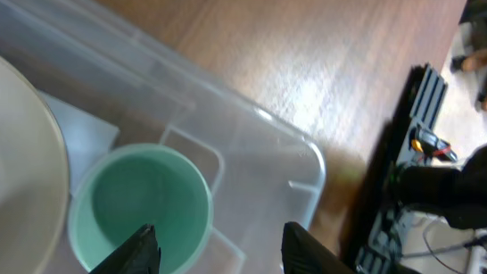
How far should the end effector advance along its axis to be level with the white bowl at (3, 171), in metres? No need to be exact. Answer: Approx. 0.11 m
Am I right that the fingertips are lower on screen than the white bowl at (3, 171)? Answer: Yes
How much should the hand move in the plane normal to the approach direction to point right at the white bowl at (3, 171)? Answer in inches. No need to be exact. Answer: Left 7 in; down 2 in
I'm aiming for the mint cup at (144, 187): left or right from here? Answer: Left
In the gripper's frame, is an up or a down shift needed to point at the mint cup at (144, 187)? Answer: Down
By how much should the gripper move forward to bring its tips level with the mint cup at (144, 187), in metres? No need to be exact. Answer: Approx. 0.15 m
